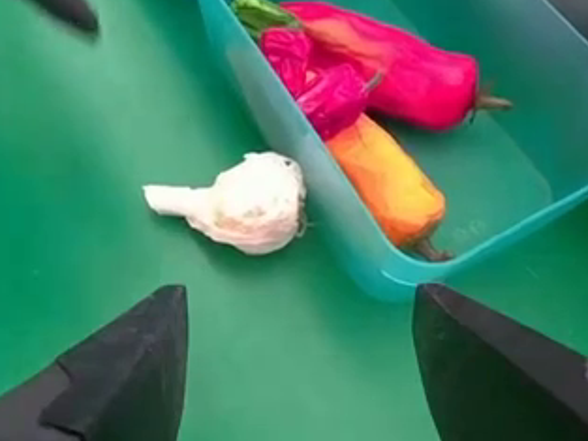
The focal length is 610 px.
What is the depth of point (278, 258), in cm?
27.4
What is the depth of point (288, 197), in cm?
24.8
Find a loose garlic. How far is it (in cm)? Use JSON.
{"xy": [235, 201], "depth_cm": 25.0}
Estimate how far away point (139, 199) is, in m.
0.285
